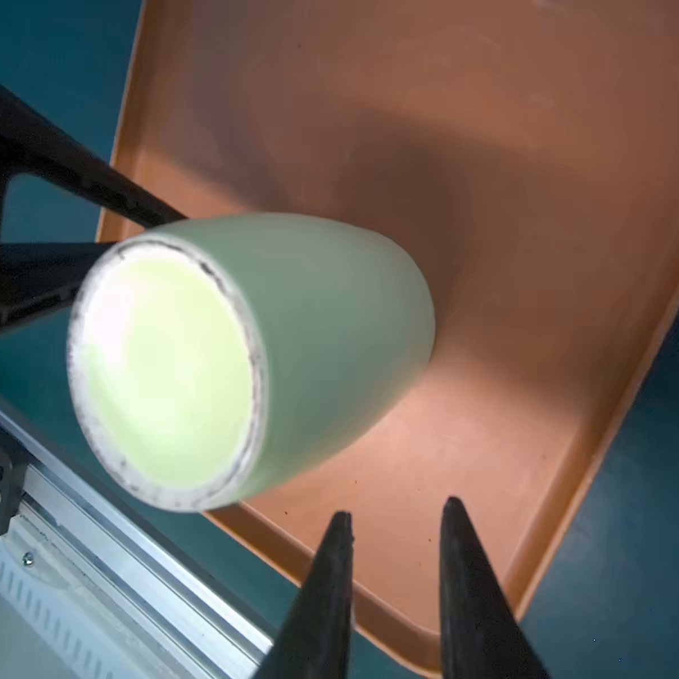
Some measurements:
**Question:** If I crop the image to keep only what lies right of the gripper, will the pale green mug still be in the crop?
A. yes
B. no
**Answer:** B

**Question:** If the gripper's shell got scuffed by the pale green mug, which side, right or left in the camera's view, would the scuff least likely be on?
A. right
B. left
**Answer:** A

